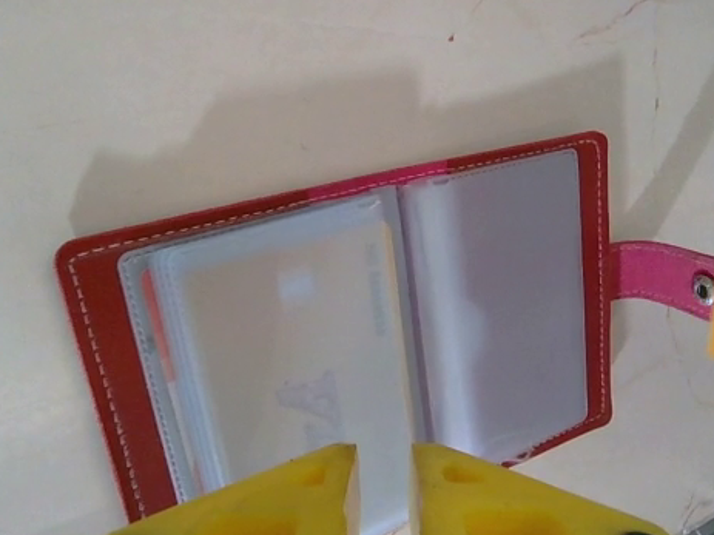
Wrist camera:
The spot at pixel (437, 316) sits 17.0 centimetres from the camera.
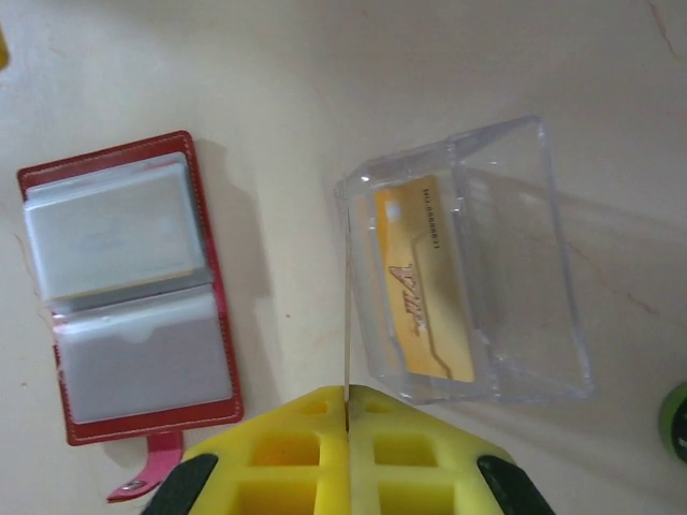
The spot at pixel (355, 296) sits 21.9 centimetres from the camera.
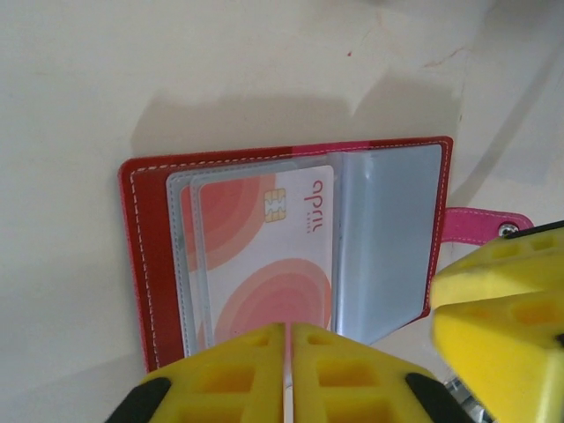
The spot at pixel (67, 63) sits 8.5 centimetres from the camera.
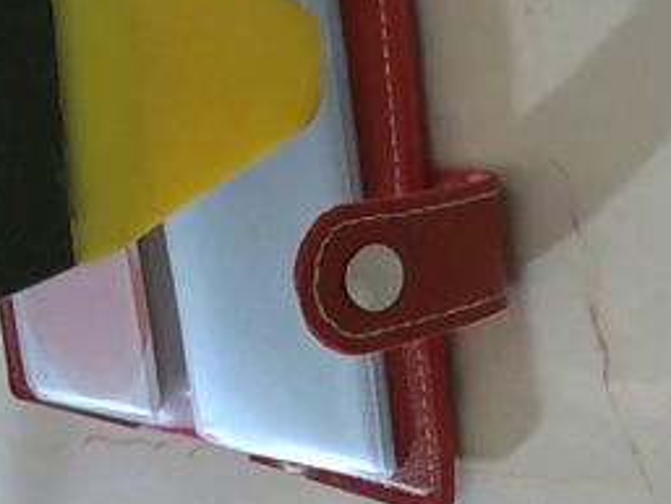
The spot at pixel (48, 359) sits 27.1 centimetres from the camera.
